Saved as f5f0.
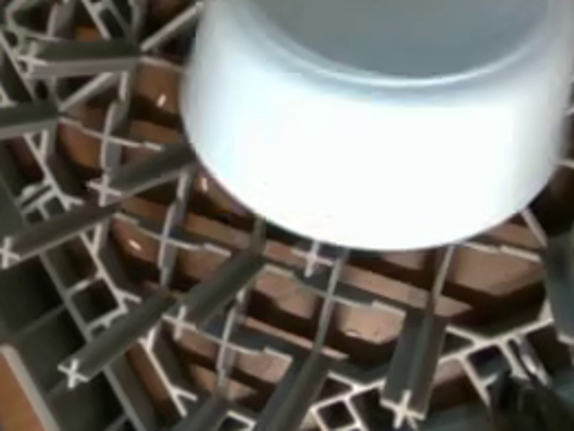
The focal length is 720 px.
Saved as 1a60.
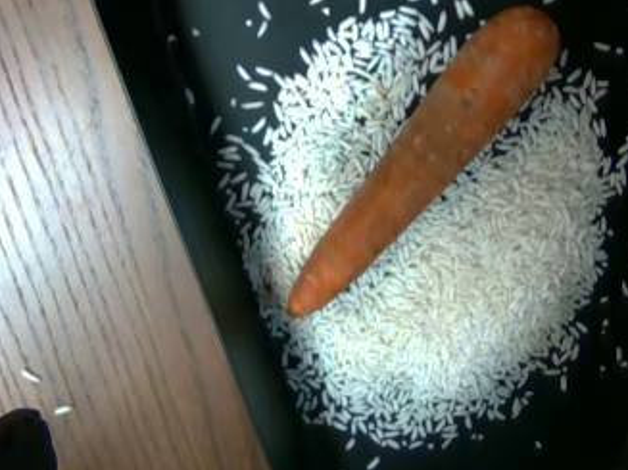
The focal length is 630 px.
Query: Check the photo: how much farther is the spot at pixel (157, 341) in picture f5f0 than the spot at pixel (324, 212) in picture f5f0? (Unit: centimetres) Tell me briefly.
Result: 14.0 cm more distance.
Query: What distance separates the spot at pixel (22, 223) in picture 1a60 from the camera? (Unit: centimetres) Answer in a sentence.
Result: The depth is 22.2 cm.
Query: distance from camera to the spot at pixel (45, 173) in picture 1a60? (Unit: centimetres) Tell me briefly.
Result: Roughly 21.8 cm from the viewpoint.
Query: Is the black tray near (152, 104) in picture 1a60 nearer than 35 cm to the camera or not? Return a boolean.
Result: True
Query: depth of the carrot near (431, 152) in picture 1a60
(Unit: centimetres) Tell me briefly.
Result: Roughly 19.7 cm from the viewpoint.
